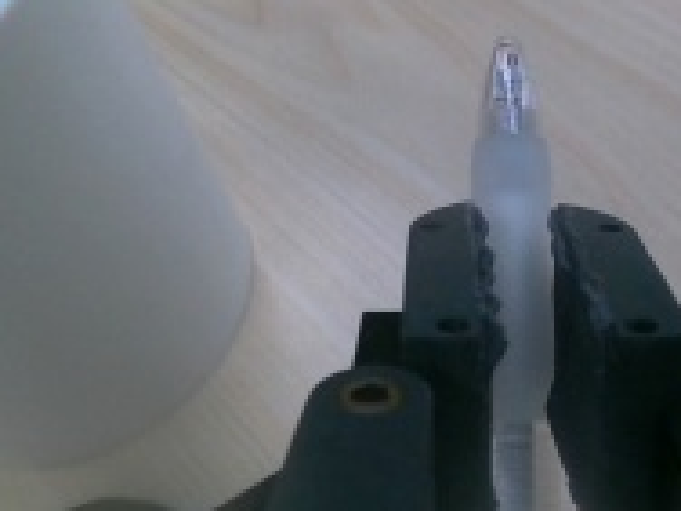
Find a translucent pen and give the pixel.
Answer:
(512, 183)

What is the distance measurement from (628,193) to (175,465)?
0.384 ft

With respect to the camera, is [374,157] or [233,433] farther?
[374,157]

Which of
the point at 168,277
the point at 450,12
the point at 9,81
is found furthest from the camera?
the point at 450,12

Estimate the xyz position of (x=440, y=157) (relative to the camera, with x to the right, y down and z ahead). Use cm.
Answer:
(2.6, -2.5, 19.7)

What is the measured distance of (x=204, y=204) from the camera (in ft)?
0.54

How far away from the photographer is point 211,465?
16.8cm

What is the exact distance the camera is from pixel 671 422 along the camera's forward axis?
0.07m

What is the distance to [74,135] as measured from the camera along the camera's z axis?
12.2 centimetres

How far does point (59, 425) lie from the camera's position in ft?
0.53

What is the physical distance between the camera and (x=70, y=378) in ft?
0.49

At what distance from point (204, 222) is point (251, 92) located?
7.2 centimetres

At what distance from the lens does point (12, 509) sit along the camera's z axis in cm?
17.4

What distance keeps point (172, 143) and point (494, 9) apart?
0.380ft

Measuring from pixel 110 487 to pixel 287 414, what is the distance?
39mm

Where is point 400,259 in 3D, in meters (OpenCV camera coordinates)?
(0.015, 0.001, 0.184)

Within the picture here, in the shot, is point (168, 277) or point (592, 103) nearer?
point (168, 277)

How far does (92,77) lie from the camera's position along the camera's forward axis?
123 millimetres
